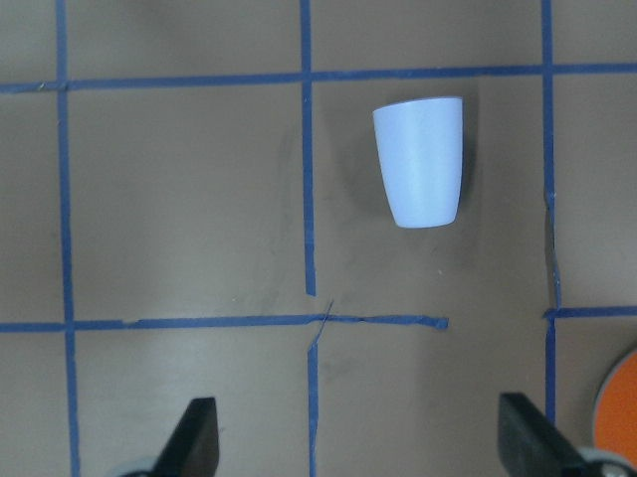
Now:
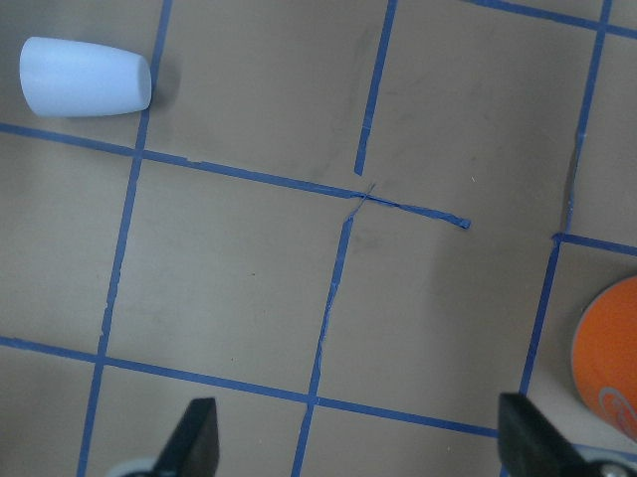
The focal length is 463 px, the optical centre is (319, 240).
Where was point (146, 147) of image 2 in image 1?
[76, 318]
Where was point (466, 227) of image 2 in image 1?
[444, 326]
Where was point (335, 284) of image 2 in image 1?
[315, 420]
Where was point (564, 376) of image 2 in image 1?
hidden
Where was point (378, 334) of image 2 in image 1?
[374, 464]
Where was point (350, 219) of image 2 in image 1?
[314, 346]
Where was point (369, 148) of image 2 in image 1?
[317, 264]
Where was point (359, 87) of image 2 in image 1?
[291, 200]
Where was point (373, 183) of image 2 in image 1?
[331, 301]
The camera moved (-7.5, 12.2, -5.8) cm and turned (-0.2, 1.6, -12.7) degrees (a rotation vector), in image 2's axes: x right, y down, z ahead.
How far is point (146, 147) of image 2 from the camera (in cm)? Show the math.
In image 1: (76, 318)
Lens distortion: small
With the camera's turn undone = (76, 318) rotated by (0.2, -1.6, 12.7) degrees = (48, 260)
Parallax in y = 260 - 147 = 113 px
Pixels from centre = 260 - 240 = 20 px
Depth = (focal length * move down - pixels from centre * move ahead) / parallax = (463 * 12.2 - 20 * (-5.8)) / 113 = (5648.6 - (-116)) / 113 = 5764.6 / 113 = 51.0 cm
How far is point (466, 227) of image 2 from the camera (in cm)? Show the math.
In image 1: (444, 326)
Lens distortion: small
With the camera's turn undone = (444, 326) rotated by (0.2, -1.6, 12.7) degrees = (409, 348)
Parallax in y = 348 - 227 = 121 px
Pixels from centre = 348 - 240 = 108 px
Depth = (focal length * move down - pixels from centre * move ahead) / parallax = (463 * 12.2 - 108 * (-5.8)) / 121 = (5648.6 - (-626.4)) / 121 = 6275 / 121 = 51.9 cm
